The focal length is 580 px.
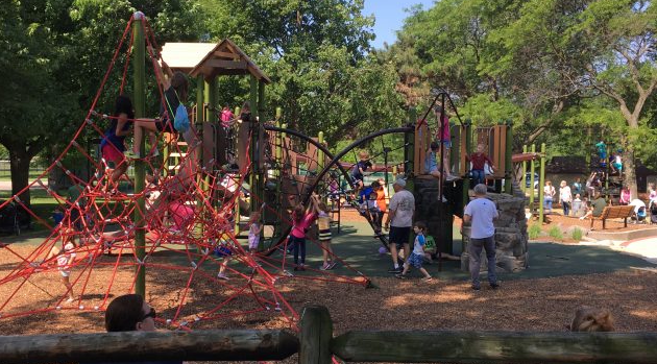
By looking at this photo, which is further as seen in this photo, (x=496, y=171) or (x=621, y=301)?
(x=496, y=171)

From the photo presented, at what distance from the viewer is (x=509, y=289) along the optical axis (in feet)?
30.9

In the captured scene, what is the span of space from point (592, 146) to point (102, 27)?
29.5 meters

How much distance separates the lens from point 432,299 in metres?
8.61

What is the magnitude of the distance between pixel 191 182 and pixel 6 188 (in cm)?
4611

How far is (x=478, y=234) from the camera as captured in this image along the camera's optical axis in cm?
931

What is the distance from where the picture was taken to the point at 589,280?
403 inches

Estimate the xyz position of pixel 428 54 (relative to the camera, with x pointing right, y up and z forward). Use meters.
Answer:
(6.86, 8.77, 40.56)

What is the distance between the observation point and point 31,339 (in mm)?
2340

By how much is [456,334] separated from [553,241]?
14710 millimetres

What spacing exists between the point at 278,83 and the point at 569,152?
39047 mm

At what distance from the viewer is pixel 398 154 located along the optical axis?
1883 inches

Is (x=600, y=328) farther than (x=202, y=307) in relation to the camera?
No

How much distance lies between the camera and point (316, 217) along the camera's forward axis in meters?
10.5

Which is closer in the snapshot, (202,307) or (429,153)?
(202,307)

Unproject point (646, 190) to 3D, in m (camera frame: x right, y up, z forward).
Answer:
(23.00, -0.62, 42.90)

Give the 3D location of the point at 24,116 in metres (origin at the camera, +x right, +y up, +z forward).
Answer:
(-8.54, 1.85, 16.15)

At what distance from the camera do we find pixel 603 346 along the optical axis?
2245mm

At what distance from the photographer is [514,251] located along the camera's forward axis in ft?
37.0

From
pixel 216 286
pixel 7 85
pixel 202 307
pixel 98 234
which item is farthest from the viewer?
pixel 7 85

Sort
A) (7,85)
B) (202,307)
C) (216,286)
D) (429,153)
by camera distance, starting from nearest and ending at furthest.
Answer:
1. (202,307)
2. (216,286)
3. (429,153)
4. (7,85)

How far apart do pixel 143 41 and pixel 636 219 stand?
850 inches

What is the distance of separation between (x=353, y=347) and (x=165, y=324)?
5159 mm
